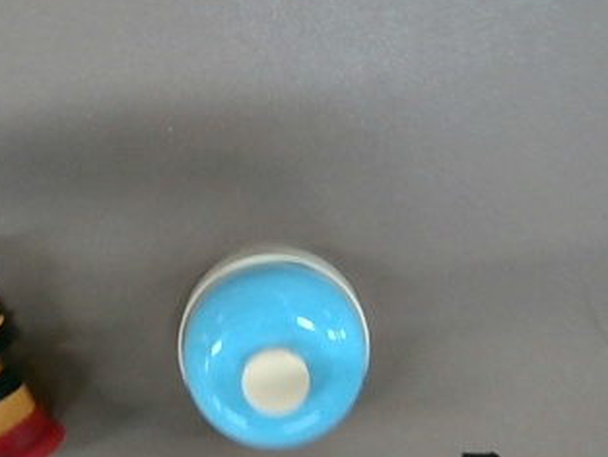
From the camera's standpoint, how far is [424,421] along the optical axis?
26.8 cm

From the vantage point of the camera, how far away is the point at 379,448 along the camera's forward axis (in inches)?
10.61

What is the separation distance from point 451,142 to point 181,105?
9.0cm

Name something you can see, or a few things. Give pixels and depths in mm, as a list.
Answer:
- blue bell (274,351): 221 mm

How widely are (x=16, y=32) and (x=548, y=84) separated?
0.574ft

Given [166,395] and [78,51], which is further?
[166,395]

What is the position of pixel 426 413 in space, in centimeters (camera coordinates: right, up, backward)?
(4.3, -6.5, -26.8)

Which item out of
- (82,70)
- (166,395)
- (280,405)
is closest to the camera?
(280,405)

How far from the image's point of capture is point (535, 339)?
0.26 meters

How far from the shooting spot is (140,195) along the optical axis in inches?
9.85

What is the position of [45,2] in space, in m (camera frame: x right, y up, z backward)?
(-0.083, 0.073, -0.237)

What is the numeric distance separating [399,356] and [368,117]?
0.08 metres

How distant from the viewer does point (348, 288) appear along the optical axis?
0.25 m

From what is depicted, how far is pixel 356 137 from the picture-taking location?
0.818ft

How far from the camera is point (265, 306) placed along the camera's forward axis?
0.22 meters

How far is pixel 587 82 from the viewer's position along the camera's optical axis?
0.25 metres

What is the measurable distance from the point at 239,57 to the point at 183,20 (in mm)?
22
